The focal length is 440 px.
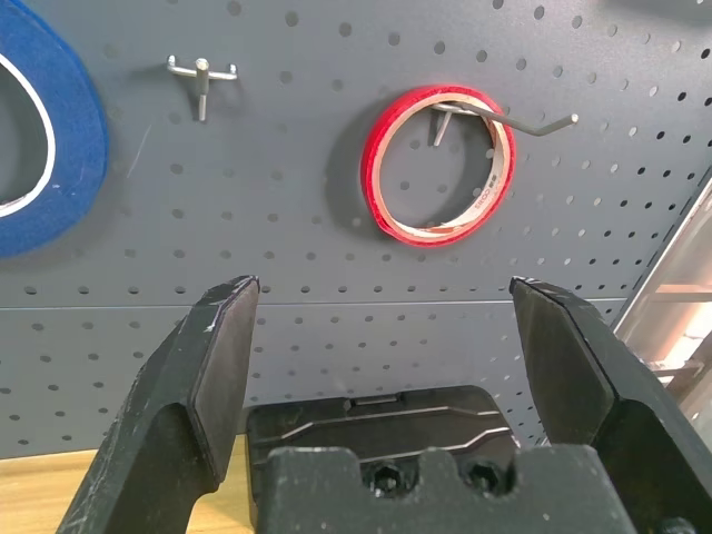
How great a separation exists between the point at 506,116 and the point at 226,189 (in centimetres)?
16.2

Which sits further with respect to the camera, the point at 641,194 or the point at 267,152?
the point at 641,194

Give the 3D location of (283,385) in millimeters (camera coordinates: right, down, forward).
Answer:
(-49, 86, 315)

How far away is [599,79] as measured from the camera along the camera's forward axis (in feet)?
0.833

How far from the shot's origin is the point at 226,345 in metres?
0.096

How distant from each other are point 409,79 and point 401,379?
221mm

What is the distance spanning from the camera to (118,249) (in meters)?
0.231

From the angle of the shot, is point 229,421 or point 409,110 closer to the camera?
point 229,421

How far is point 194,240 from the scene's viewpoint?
240 mm

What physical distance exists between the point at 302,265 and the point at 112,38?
145 mm

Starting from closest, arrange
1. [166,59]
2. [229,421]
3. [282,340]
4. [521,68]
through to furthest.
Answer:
1. [229,421]
2. [166,59]
3. [521,68]
4. [282,340]

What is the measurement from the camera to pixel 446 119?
9.35 inches

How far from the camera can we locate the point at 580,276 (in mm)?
340

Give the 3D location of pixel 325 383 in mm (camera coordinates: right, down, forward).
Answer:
(-20, 88, 325)

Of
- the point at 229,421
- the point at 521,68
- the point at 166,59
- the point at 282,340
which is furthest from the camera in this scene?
the point at 282,340

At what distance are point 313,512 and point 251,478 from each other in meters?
0.259

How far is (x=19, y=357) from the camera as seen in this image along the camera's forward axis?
0.816 feet

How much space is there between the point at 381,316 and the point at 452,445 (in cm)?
11.1

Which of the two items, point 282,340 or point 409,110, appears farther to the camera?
point 282,340

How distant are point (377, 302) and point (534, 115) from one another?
5.87 inches

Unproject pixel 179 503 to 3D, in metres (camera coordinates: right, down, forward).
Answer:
(-0.031, 0.042, 0.077)

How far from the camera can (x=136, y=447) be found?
6.6 cm

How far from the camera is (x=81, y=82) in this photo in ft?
0.588
